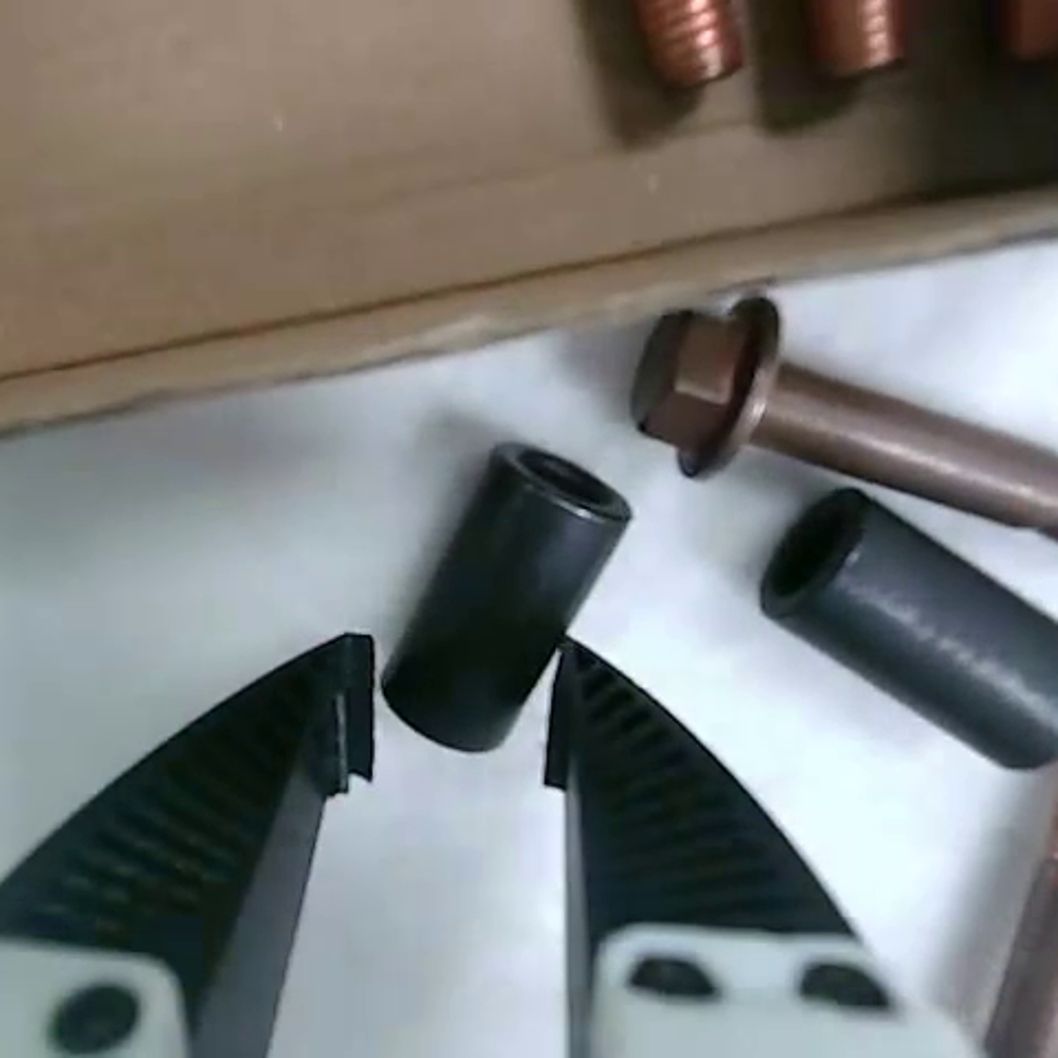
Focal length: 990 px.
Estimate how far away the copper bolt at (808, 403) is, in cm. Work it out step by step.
Physical size ≈ 4.6 cm
Endpoints: (639, 370), (1050, 450)
Apparent size = √((1050 − 639)² + (450 − 370)²) = 419 px
Distance = focal length × physical size / apparent size = 990 × 4.6 / 419 = 10.9 cm
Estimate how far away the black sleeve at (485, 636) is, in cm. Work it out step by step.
Physical size ≈ 3.9 cm
Endpoints: (433, 741), (572, 463)
Apparent size = √((572 − 433)² + (741 − 463)²) = 311 px
Distance = focal length × physical size / apparent size = 990 × 3.9 / 311 = 12.4 cm
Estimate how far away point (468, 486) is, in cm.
12.7
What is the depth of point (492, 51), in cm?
11.0
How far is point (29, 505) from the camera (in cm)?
13.5
